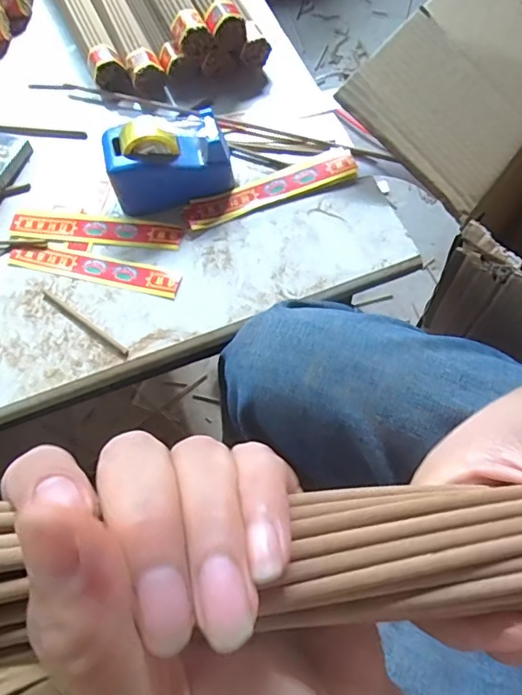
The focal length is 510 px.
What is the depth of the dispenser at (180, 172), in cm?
42.3
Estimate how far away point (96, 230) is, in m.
0.435
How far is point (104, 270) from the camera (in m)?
0.421
